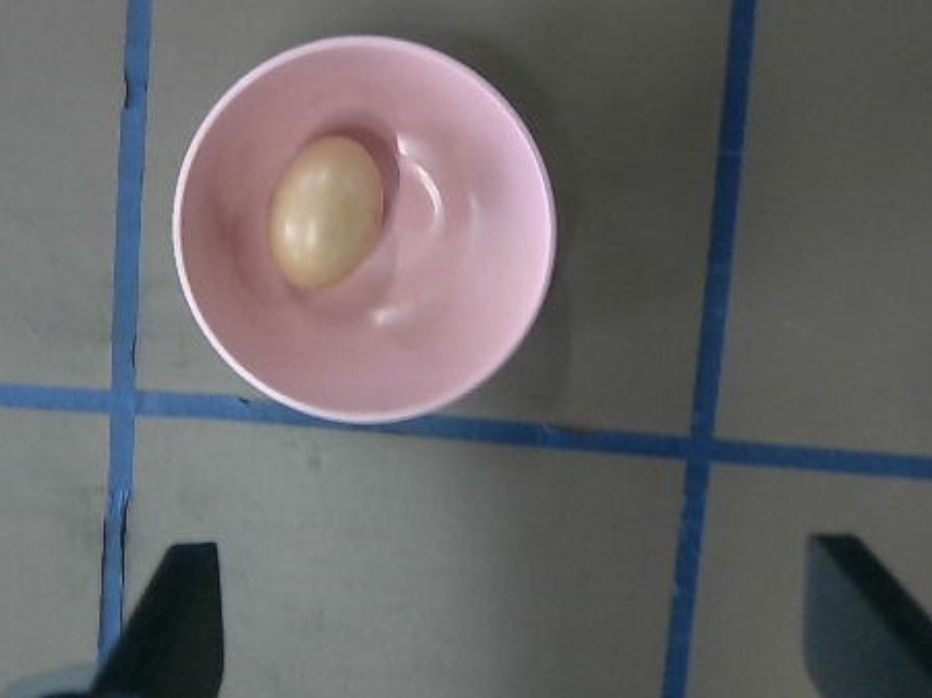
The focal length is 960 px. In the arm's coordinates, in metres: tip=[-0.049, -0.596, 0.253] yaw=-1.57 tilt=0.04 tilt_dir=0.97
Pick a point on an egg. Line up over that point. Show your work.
Egg: at (326, 208)
Where the gripper would land: (482, 329)
Gap right in the image ≈ -0.058 m
Gap up in the image ≈ 0.045 m
Image right, in the arm's axes = (cos(yaw), sin(yaw)) = (cos(-1.57), sin(-1.57)) = (0.001, -1.000)
Image up, in the arm's axes = (-sin(yaw), cos(yaw)) = (1.000, 0.001)
Move = gap right · image right + gap up · image up = -0.058 · (0.001, -1.000) + 0.045 · (1.000, 0.001) = (0.045, 0.058) m
Target = tip + move = (-0.049, -0.596) + (0.045, 0.058) = (-0.004, -0.538) m
Length of the move = √(0.045² + 0.058²) = 0.073 m
Lined up to begin with (within 0.02 m)? 0.073 ≥ 0.02, so no
